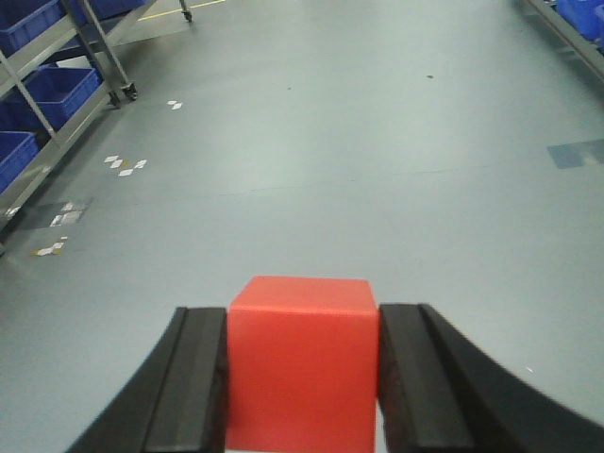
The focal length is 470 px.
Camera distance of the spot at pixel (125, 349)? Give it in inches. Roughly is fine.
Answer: Approx. 47 in.
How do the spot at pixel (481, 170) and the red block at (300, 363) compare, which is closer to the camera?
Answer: The red block at (300, 363).
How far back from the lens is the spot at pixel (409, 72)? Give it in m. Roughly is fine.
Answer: Approx. 2.08 m.
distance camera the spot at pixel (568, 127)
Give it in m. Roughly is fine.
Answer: Approx. 1.45 m.
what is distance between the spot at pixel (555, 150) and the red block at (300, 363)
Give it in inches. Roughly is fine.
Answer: Approx. 56 in.
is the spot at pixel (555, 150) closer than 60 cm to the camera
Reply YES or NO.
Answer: NO.
